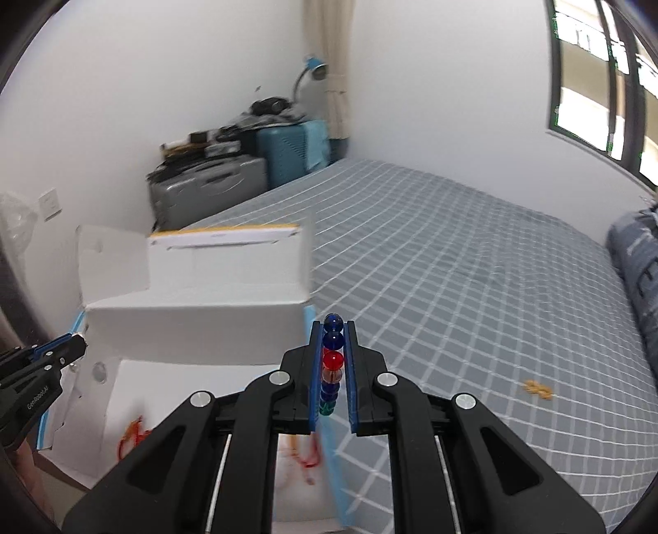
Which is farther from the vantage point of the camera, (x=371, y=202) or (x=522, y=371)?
(x=371, y=202)

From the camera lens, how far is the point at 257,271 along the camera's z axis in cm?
48.8

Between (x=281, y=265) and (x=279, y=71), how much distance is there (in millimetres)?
1133

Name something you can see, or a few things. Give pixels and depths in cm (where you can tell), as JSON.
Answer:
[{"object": "multicolour bead bracelet", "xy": [332, 362]}, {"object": "grey checked bed", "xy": [473, 287], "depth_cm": 53.0}]

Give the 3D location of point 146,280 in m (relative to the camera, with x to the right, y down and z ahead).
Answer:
(-0.405, 0.028, 0.428)

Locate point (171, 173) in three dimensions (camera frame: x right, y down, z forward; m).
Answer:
(-0.587, -0.336, 0.719)

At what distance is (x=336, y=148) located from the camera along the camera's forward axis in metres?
1.263

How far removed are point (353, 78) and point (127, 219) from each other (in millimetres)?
1236

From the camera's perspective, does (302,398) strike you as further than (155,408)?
No

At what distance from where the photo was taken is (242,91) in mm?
904

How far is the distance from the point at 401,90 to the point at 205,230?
106.7cm

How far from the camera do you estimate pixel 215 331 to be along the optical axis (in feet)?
0.923

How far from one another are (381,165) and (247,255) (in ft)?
2.954

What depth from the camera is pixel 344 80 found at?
3.304 ft

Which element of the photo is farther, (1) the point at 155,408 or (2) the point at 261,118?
(2) the point at 261,118

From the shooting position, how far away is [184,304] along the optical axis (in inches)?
9.97

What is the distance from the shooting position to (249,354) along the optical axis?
1.032 ft

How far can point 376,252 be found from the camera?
0.628 m
